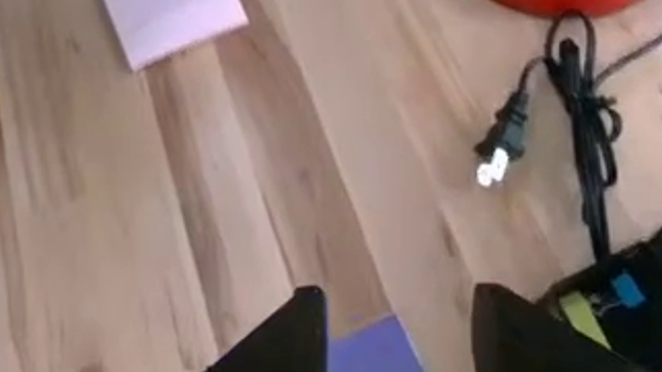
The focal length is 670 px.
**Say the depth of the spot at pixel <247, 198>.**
36.4 centimetres

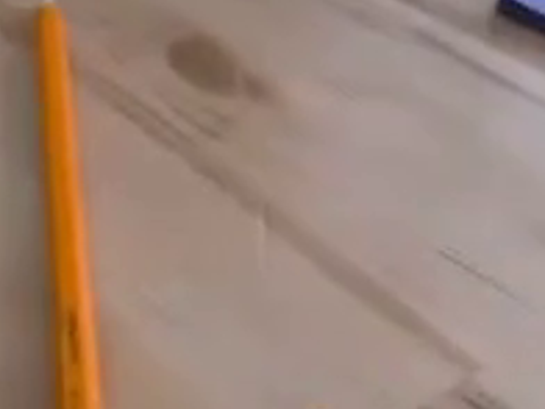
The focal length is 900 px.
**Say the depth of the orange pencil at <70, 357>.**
14.4 centimetres

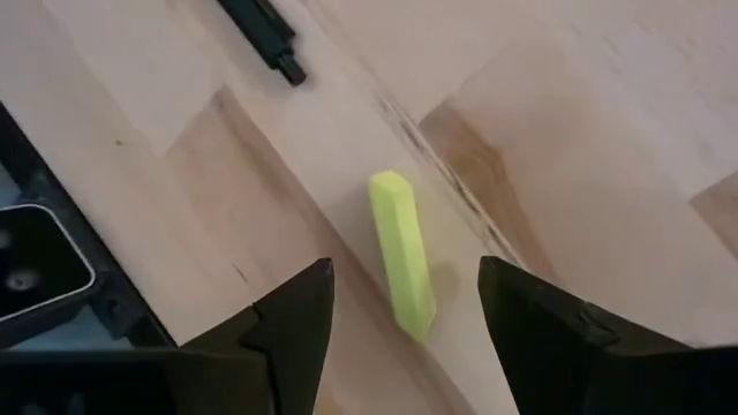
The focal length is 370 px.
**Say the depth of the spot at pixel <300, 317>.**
7.1 centimetres

